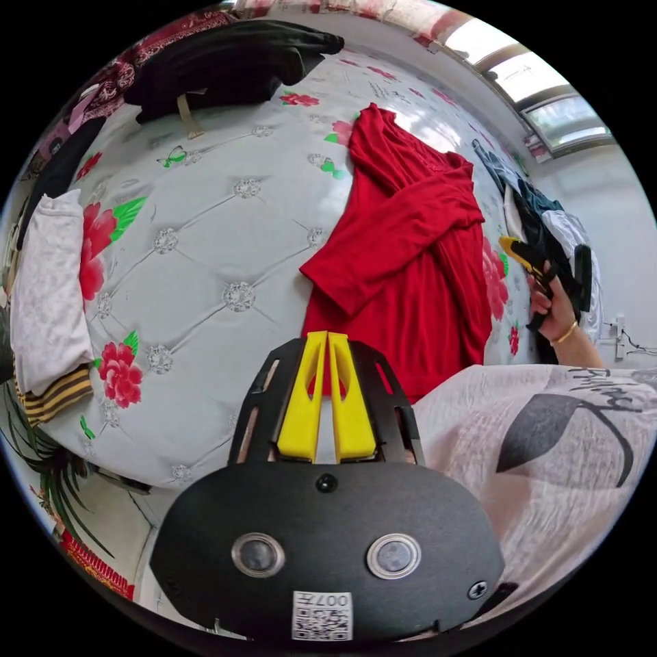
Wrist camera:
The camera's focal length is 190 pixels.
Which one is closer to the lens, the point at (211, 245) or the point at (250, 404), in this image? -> point at (250, 404)
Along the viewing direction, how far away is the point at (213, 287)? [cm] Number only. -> 20.1
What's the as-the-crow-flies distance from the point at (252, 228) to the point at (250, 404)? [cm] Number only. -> 22.6
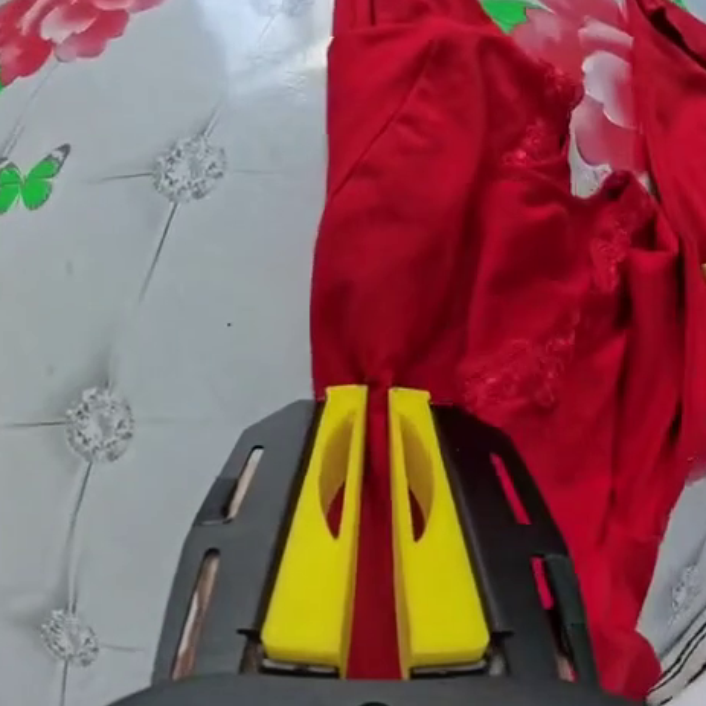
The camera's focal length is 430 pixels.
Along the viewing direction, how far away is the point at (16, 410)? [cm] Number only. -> 18.5
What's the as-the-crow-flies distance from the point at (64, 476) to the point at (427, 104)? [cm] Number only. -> 26.1
